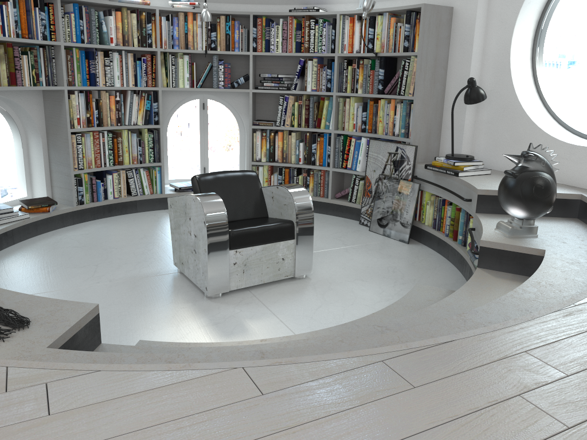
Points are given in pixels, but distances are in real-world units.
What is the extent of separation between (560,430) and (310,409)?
54 centimetres

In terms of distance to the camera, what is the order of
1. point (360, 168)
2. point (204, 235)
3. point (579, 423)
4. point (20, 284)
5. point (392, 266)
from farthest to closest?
point (360, 168) > point (392, 266) > point (20, 284) > point (204, 235) > point (579, 423)

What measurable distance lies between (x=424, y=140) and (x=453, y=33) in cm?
96

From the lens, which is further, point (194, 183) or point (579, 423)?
point (194, 183)

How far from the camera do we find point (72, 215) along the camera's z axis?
4.80 meters

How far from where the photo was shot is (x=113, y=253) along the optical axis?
409 cm

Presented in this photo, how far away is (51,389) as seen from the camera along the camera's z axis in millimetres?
1182

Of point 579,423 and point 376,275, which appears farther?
point 376,275

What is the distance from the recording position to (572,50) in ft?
98.2

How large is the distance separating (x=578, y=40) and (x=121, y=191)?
3210cm

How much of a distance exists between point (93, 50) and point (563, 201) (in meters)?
4.23

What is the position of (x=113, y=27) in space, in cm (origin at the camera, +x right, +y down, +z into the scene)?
(-170, -168, 480)

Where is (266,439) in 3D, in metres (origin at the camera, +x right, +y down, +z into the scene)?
(-0.06, 0.48, 1.04)

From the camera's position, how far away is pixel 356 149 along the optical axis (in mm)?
5111

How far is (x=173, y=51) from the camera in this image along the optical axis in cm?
512

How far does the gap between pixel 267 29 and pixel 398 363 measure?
14.8 feet

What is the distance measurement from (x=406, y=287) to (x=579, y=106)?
21.5 m

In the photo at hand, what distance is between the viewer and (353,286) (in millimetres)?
3570

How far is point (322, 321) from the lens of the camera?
305 cm

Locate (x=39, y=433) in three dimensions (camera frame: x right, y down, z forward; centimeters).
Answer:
(-52, 47, 104)

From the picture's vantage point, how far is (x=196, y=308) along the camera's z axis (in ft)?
10.4

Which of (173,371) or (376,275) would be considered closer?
(173,371)

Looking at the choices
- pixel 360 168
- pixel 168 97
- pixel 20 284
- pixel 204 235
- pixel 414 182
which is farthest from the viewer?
pixel 168 97
